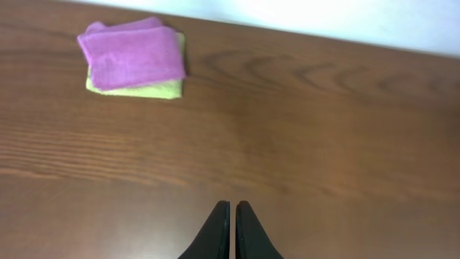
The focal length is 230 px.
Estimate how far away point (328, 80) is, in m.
0.512
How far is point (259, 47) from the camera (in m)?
0.509
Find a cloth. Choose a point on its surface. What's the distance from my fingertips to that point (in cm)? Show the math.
Where the fingertips would meet: pixel (229, 212), depth: about 9.5 cm
Cloth: pixel (131, 50), depth: about 39.7 cm
Forward = object depth - fingertip depth = 39.7 - 9.5 = 30.2 cm
Right of the fingertips: about -17.0 cm
Down from the fingertips: about -16.9 cm
Straight-line distance = sqrt(forward^2 + right^2 + down^2) = sqrt(30.2^2 + (-17.0)^2 + (-16.9)^2) = 38.6 cm
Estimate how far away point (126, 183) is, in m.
0.401
